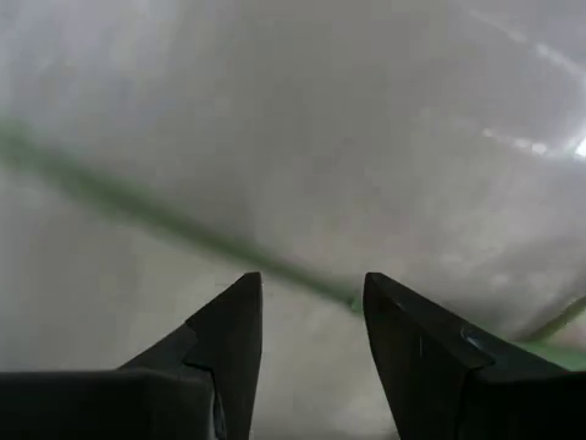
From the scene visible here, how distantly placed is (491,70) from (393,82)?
0.026 metres

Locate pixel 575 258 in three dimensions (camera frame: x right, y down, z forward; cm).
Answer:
(9.9, 1.4, 14.2)

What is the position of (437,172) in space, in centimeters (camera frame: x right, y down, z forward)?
(4.1, -1.3, 11.4)

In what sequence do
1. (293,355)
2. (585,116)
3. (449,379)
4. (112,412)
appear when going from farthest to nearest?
(293,355) → (585,116) → (449,379) → (112,412)

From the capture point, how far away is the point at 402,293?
91mm

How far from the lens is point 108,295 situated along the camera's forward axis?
11.4 cm

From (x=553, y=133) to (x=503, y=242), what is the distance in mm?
37

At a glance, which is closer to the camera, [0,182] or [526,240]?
[0,182]

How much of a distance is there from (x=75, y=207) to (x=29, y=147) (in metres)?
0.017

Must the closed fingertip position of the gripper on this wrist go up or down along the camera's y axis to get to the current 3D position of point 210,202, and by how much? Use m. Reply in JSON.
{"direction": "up", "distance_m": 0.025}

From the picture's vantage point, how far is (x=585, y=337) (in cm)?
16.5

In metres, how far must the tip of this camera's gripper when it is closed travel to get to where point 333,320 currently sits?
0.030

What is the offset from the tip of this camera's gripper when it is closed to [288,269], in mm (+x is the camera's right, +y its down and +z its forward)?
(-7, -5, 12)

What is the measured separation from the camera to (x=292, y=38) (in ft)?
0.295

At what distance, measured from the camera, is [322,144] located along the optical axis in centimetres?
10.4

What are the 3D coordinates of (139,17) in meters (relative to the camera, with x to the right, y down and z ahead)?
(-0.032, -0.043, 0.082)

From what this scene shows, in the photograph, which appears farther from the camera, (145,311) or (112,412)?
(145,311)

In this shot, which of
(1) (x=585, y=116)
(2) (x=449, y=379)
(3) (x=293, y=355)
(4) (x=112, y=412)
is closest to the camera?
(4) (x=112, y=412)

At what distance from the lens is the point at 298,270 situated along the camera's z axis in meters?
0.122

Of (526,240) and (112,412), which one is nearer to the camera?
(112,412)

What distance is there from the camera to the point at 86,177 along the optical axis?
96 mm

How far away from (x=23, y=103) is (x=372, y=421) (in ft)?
0.548

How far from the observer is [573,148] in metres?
0.119

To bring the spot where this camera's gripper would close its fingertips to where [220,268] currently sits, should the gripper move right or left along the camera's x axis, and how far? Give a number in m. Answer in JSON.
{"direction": "left", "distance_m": 0.027}

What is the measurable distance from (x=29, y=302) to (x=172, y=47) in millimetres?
82

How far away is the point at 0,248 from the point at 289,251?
0.257ft

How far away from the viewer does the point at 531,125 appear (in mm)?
113
